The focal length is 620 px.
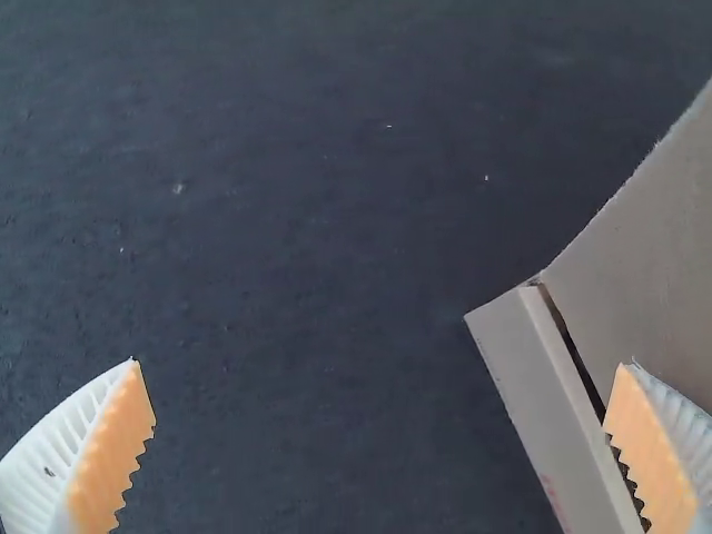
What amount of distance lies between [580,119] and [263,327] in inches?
6.76

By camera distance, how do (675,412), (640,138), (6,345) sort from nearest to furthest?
(675,412) < (6,345) < (640,138)

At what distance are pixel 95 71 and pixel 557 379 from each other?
0.253 meters

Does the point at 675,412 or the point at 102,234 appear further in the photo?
the point at 102,234

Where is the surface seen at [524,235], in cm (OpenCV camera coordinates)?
(6.0, -1.8, 25.7)

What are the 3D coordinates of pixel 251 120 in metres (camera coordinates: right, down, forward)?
(-0.058, -0.069, 0.259)

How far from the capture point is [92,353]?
9.38 inches

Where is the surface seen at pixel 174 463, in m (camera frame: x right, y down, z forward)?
(-0.088, 0.078, 0.234)

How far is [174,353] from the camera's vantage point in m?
0.241

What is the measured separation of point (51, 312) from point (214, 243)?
0.280 feet

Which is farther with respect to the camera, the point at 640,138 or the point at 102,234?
the point at 640,138

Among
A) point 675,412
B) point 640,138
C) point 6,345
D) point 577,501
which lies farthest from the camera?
point 640,138

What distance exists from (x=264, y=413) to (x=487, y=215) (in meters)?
0.124

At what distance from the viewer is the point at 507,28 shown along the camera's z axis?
0.900 feet

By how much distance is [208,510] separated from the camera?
0.231 meters

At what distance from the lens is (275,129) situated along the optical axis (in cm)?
25.9

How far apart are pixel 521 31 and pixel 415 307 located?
14.6 cm

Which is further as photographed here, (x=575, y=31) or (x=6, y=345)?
(x=575, y=31)

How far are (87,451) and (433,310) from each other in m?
0.174

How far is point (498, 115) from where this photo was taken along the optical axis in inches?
10.46

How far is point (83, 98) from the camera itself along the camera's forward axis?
256mm

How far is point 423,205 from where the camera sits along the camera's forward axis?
10.11 inches

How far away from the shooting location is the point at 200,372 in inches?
9.47
